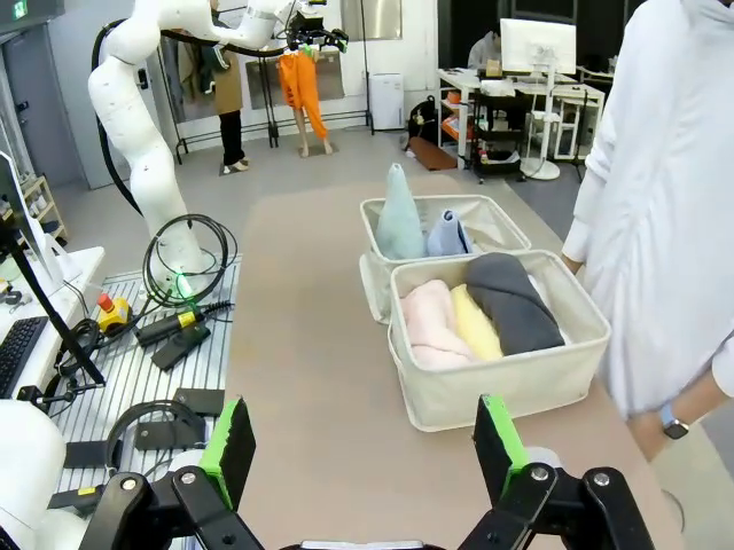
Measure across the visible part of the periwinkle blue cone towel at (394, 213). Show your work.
True span ≈ 7.3 cm
Edges: (380, 217), (417, 208)
Span in pixels = √((417 − 380)² + (217 − 208)²) = 38 px
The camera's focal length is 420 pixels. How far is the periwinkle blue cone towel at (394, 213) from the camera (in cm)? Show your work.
Distance from the camera = focal length × true span / span in pixels = 420 × 7.3 / 38 = 80.7 cm
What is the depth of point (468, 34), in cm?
374.5
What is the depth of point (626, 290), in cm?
55.1
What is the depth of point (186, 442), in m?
0.69
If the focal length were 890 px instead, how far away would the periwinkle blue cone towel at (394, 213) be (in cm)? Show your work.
Distance from the camera = focal length × true span / span in pixels = 890 × 7.3 / 38 = 171.0 cm
